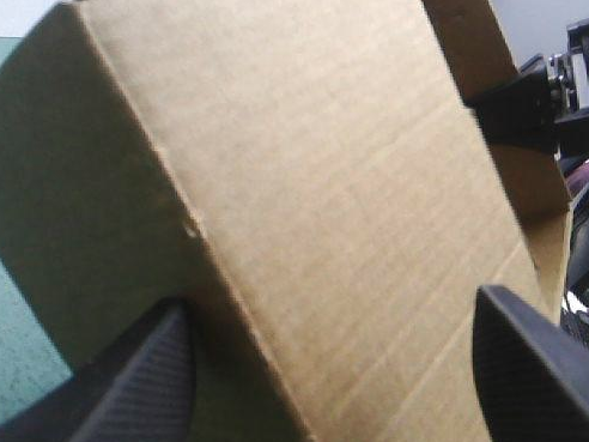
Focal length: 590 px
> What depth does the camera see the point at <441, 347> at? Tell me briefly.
Around 16.3 centimeters.
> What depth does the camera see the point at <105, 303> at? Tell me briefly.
Around 13.6 centimeters.
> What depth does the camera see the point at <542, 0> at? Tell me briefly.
Around 228.6 centimeters.
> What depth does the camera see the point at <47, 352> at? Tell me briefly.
Around 41.5 centimeters.
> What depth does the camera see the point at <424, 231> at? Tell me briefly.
Around 17.0 centimeters.
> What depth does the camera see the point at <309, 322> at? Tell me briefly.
Around 12.8 centimeters.
